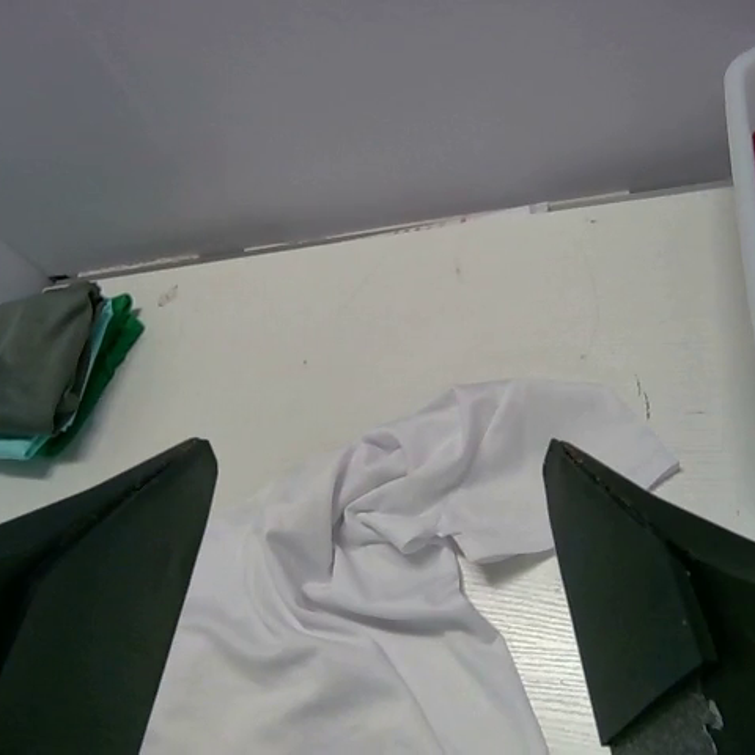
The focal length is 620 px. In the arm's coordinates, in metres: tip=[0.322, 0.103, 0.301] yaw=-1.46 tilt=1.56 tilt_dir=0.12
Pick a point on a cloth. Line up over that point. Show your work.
Cloth: at (332, 636)
Spot straight below the gripper: (574, 699)
Error right in the image ≈ -0.161 m
Error up in the image ≈ 0.051 m
Image right, in the arm's axes = (cos(yaw), sin(yaw)) = (cos(-1.46), sin(-1.46)) = (0.111, -0.994)
Image up, in the arm's axes = (-sin(yaw), cos(yaw)) = (0.994, 0.111)
Move = error right · image right + error up · image up = -0.161 · (0.111, -0.994) + 0.051 · (0.994, 0.111) = (0.033, 0.166) m
Goal = tip + move = (0.322, 0.103) + (0.033, 0.166) = (0.355, 0.269) m
Distance to move = √(0.033² + 0.166²) = 0.169 m
Lined up already (within 0.02 m)? 0.169 ≥ 0.02, so no
